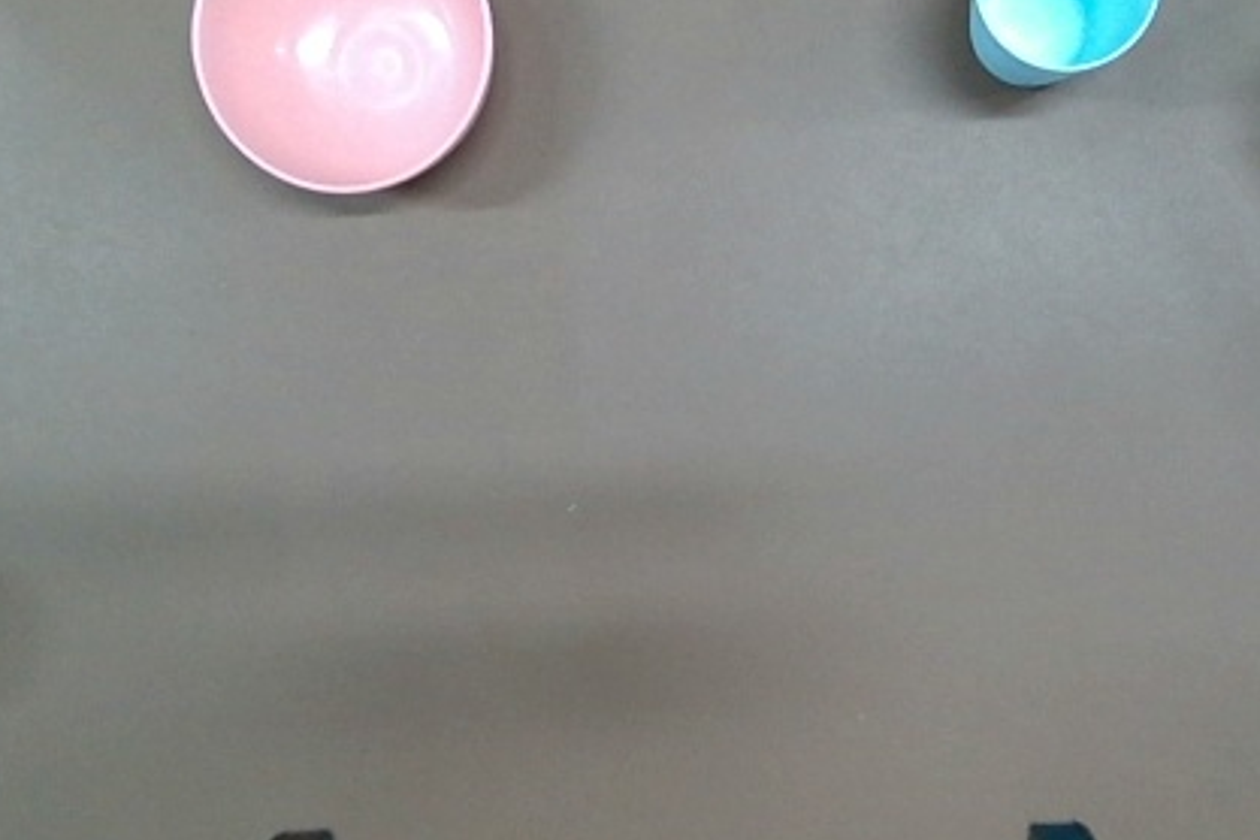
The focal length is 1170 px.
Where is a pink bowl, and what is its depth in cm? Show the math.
Position in the image: (339, 1)
Edges: (191, 37), (491, 37)
Size in the image = 491 - 191 = 300 px
Physical size ≈ 13.3 cm
Distance = focal length * physical size / size in the image = 1170 * 13.3 / 300 = 51.9 cm
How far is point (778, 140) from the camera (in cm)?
56.3
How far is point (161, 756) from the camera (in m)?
0.594
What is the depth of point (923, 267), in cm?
56.6
